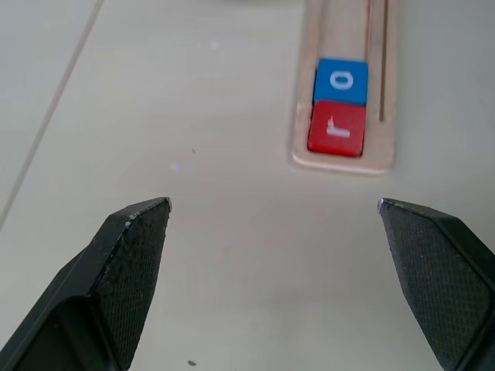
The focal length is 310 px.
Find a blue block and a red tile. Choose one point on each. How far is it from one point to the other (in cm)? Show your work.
Blue block: pixel (341, 77), depth ≈ 17.7 cm
Red tile: pixel (337, 124), depth ≈ 16.9 cm
Gap in the image plane ≈ 2.9 cm
Depth gap = 17.7 - 16.9 = 0.8 cm
Straight-line distance = √(gap in the image plane² + depth gap²) = √(2.9² + 0.8²) = 3.0 cm
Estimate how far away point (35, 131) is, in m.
0.197
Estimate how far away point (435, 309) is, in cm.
7.2
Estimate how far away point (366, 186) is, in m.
0.167
